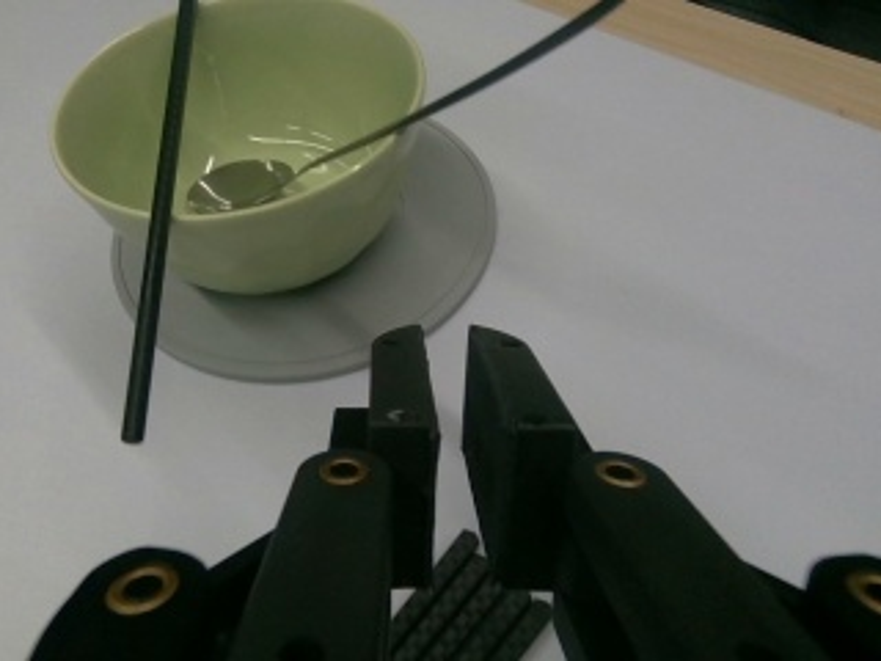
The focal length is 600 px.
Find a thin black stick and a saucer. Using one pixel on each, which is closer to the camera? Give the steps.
Thin black stick: pixel (136, 414), depth: about 12.5 cm
Saucer: pixel (293, 337), depth: about 21.7 cm
Comparison: 12.5 < 21.7
Answer: thin black stick
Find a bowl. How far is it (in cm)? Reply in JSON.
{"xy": [306, 64], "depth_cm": 24.0}
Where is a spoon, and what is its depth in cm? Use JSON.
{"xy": [246, 183], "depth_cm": 24.1}
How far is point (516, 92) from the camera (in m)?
0.298
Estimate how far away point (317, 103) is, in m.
0.247
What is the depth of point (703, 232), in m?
0.239
